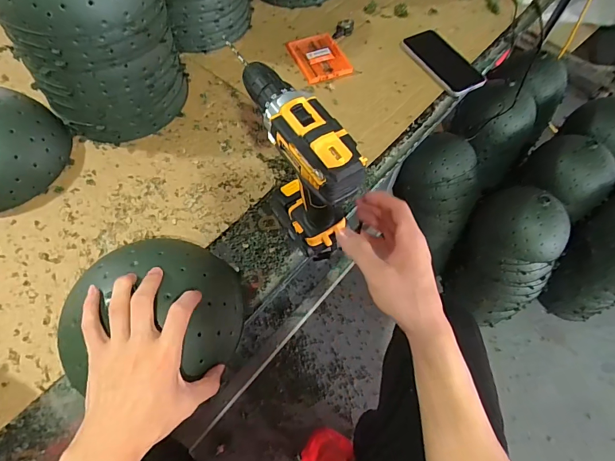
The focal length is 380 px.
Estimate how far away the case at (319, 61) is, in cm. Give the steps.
Edge pixels: (286, 44), (353, 71)
Real size parallel to the image plane ≈ 13.7 cm
Size in the image = √((353 - 286)² + (71 - 44)²) = 72 px
Depth = focal length · real size / size in the image = 380 · 13.7 / 72 = 72.3 cm
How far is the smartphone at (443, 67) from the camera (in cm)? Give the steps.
Edge pixels: (412, 35), (472, 90)
Real size parallel to the image plane ≈ 15.1 cm
Size in the image = √((472 - 412)² + (90 - 35)²) = 81 px
Depth = focal length · real size / size in the image = 380 · 15.1 / 81 = 70.8 cm
